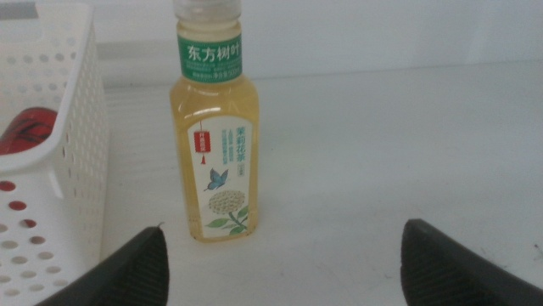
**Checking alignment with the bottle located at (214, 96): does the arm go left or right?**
left

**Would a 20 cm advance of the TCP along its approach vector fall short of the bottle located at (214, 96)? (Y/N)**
N

